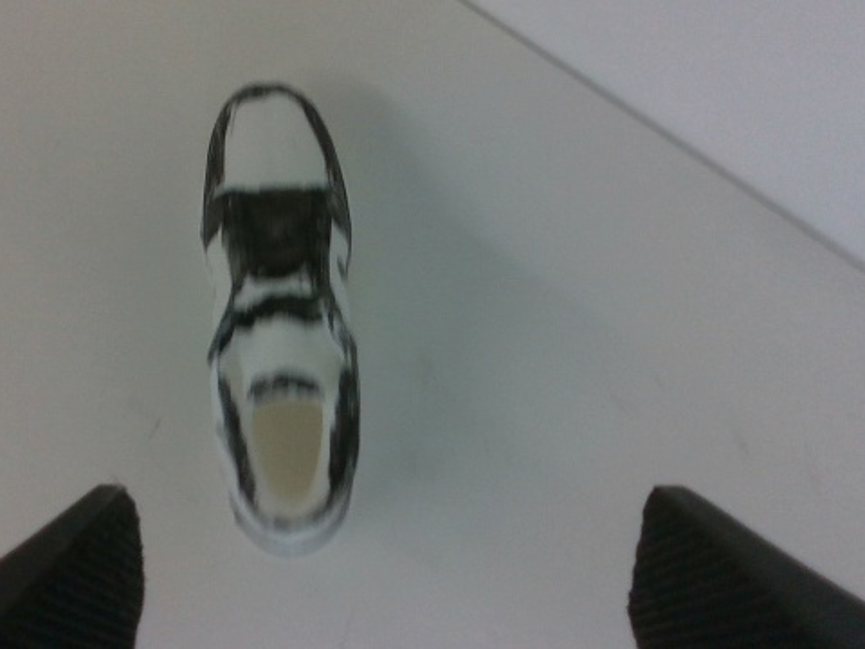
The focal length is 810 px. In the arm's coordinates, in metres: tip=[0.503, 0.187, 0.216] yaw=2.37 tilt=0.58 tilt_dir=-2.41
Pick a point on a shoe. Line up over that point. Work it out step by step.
Shoe: at (278, 226)
Going straight down, the gripper lands at: (343, 521)
Gap right in the image ≈ -0.023 m
Gap up in the image ≈ 0.093 m
Image right, in the arm's axes = (cos(yaw), sin(yaw)) = (cos(2.37), sin(2.37)) = (-0.717, 0.697)
Image up, in the arm's axes = (-sin(yaw), cos(yaw)) = (-0.697, -0.717)
Move = gap right * image right + gap up * image up = -0.023 * (-0.717, 0.697) + 0.093 * (-0.697, -0.717) = (-0.048, -0.083) m
Goal = tip + move = (0.503, 0.187) + (-0.048, -0.083) = (0.455, 0.104) m
Distance to move = sqrt((-0.048)^2 + (-0.083)^2) = 0.096 m
Lined up before the move (within 0.02 m)? 0.096 >= 0.02, so no
